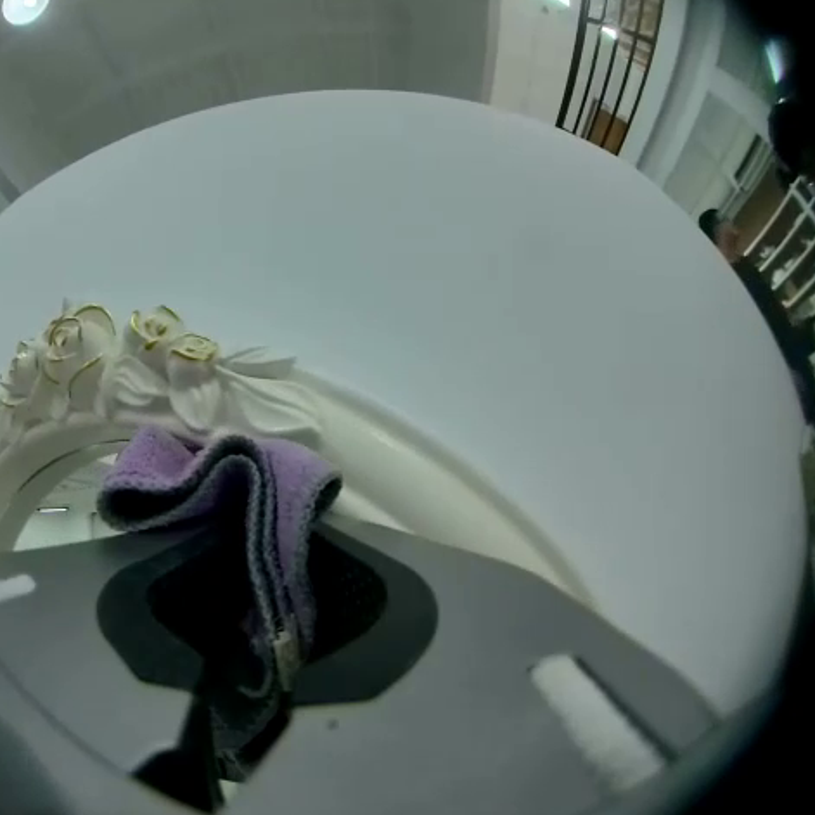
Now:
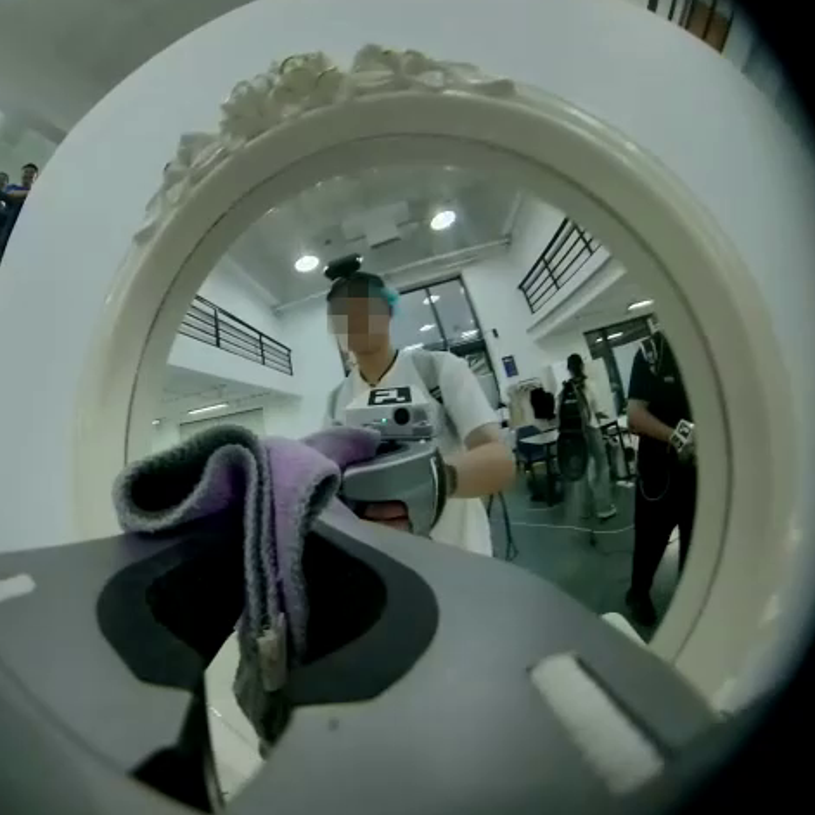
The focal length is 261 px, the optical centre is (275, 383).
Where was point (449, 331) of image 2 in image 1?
hidden
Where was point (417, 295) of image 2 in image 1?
hidden
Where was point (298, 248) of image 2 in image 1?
hidden
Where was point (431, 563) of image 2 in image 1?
on the gripper
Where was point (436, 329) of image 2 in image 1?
hidden
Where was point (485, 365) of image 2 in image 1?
hidden
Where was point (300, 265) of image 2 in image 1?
hidden
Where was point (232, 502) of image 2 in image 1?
on the gripper
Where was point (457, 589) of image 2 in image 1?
on the gripper
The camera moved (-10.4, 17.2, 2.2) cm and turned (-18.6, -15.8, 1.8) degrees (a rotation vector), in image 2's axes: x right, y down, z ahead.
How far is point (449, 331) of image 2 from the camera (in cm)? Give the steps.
In image 1: hidden, so can't triangulate
Depth ≈ 535.6 cm
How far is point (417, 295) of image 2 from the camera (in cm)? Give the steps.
In image 1: hidden, so can't triangulate
Depth ≈ 577.1 cm
